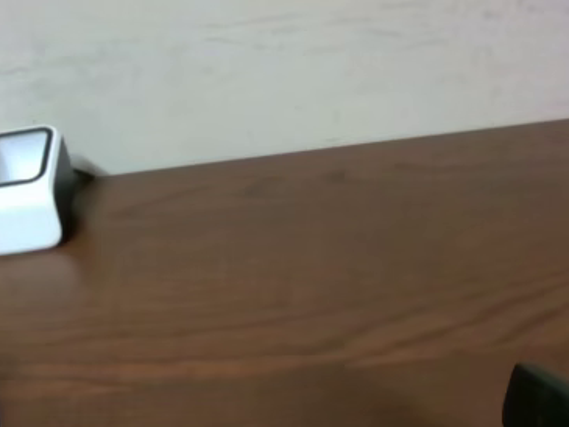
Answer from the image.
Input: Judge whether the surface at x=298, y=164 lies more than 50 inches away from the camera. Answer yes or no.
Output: no
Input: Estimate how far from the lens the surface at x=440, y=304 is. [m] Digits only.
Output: 0.37
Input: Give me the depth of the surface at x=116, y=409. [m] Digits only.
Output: 0.30
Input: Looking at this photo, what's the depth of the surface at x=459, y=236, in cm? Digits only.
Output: 44
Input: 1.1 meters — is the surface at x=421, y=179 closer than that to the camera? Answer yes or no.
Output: yes
